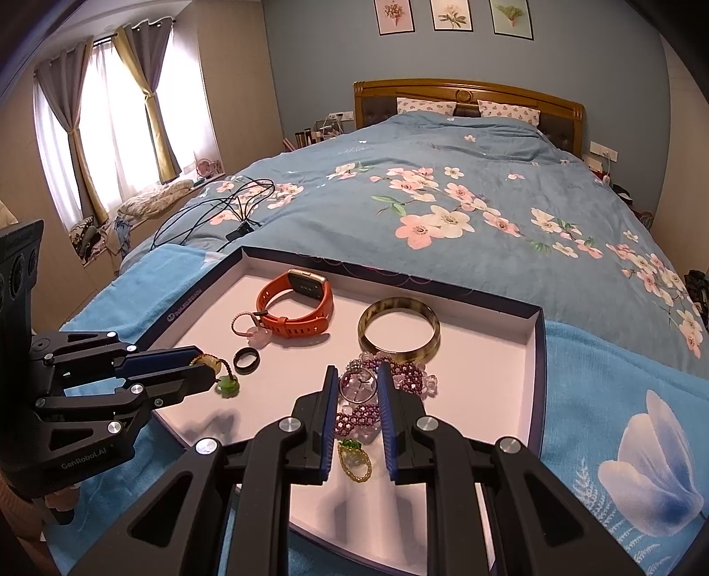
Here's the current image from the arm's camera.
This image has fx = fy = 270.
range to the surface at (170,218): 0.818m.
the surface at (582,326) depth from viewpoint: 0.273m.
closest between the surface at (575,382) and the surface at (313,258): The surface at (575,382).
